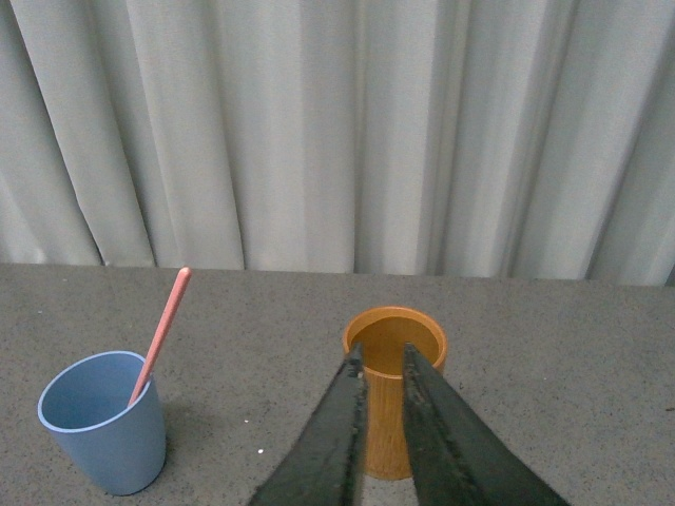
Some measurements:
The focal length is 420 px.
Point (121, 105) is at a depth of 56.1 centimetres.
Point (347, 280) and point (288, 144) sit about 21.3 centimetres from each other.
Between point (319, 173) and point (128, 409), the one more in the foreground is point (128, 409).
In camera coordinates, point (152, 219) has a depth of 63.7 centimetres.
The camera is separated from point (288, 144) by 54.8 centimetres.
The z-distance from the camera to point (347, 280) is 62.6 centimetres.
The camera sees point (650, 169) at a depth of 57.2 centimetres.
